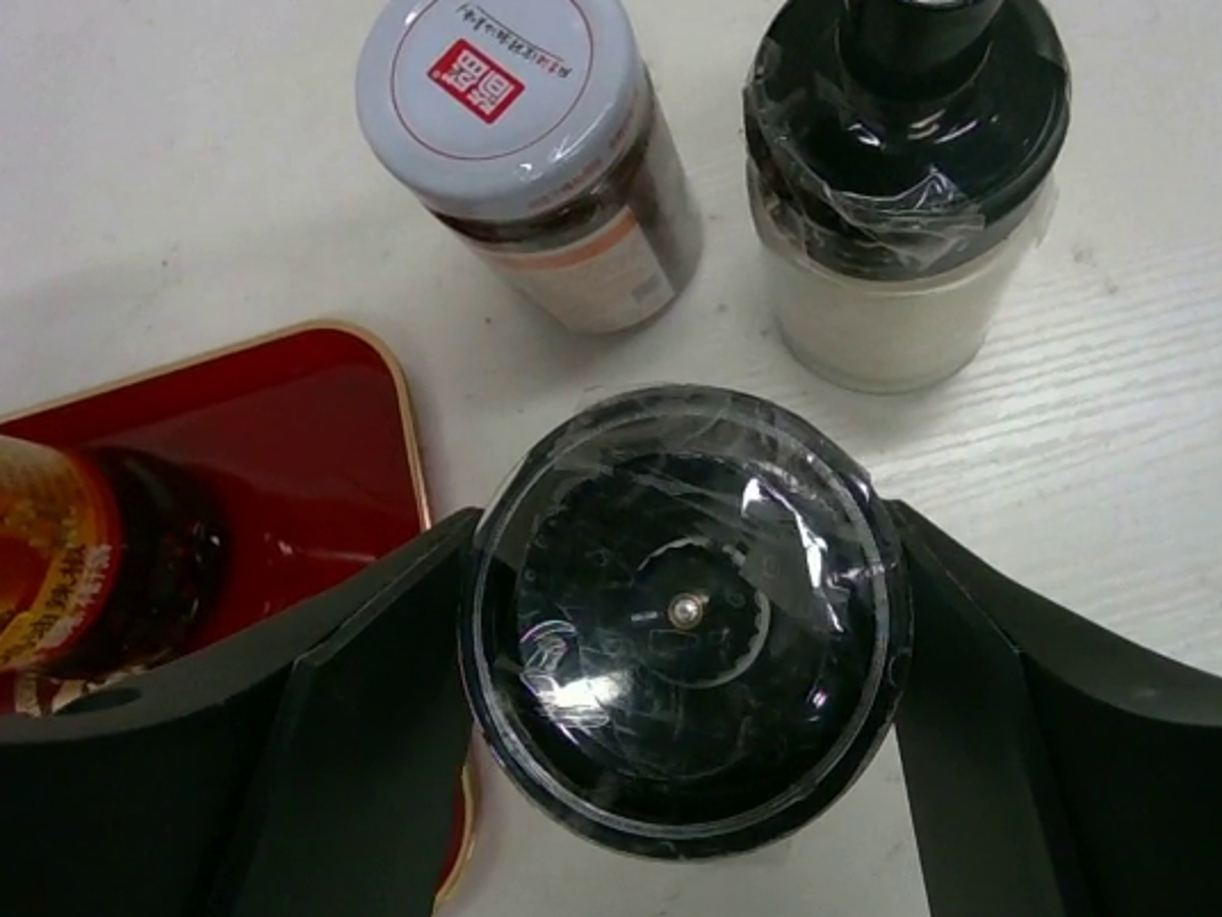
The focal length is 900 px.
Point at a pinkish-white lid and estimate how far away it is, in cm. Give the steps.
Location: (498, 83)
Endpoints: (383, 161), (620, 3)
Span in pixels = sqrt((620 - 383)^2 + (161 - 3)^2) = 285 px
Real span ≈ 6.0 cm
Depth = focal length * real span / span in pixels = 900 * 6.0 / 285 = 18.9 cm
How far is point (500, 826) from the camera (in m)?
0.24
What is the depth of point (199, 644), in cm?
26.5
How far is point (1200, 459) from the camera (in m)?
0.24
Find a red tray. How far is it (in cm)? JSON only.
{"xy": [290, 423], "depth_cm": 27.9}
